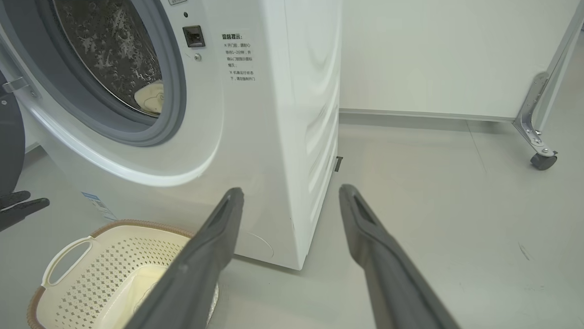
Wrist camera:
The drum at pixel column 105, row 49 vs the spot at pixel column 394, row 82: is the first one nearer the camera? Write 1 for yes and 0 for no. 1
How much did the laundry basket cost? I can't tell from the photo.
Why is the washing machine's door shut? The washing machine's door isn't shut; it's standing open.
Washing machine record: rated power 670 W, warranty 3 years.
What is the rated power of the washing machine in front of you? The washing machine's rated power is 670 W.
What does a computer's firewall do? A firewall monitors network traffic and blocks connections that aren't allowed.
Please compute the straight-line distance between the spot at pixel column 429, row 118 and the drum at pixel column 105, row 49. 98.6 centimetres
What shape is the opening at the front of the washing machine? The opening is round.
